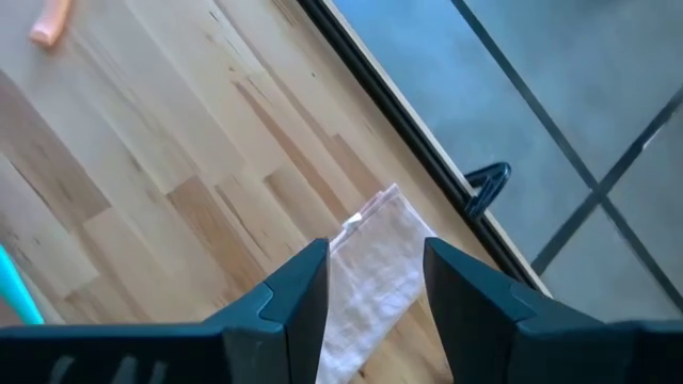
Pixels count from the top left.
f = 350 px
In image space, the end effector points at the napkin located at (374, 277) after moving down.
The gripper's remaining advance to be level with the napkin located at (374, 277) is 25.3 centimetres.
